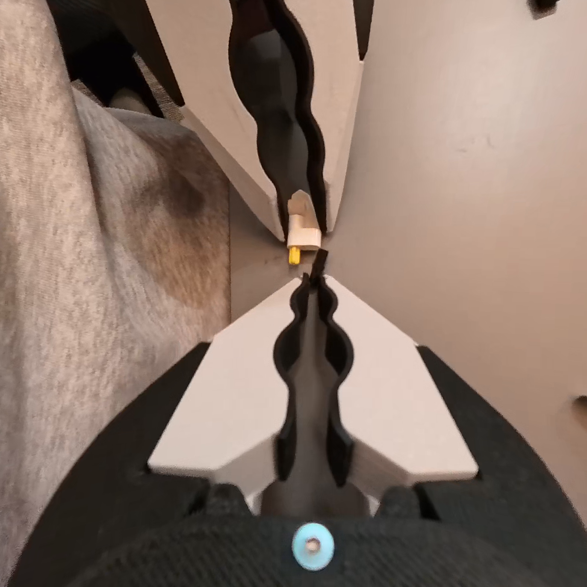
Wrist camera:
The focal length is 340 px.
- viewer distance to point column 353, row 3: 0.12 m
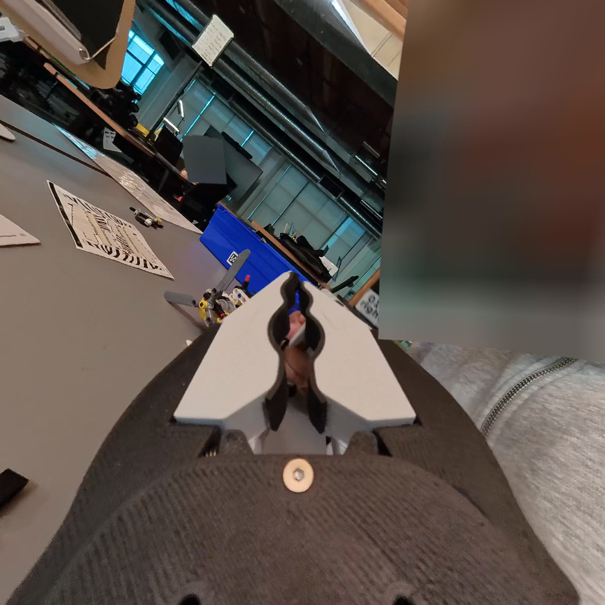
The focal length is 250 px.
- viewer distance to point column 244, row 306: 0.11 m
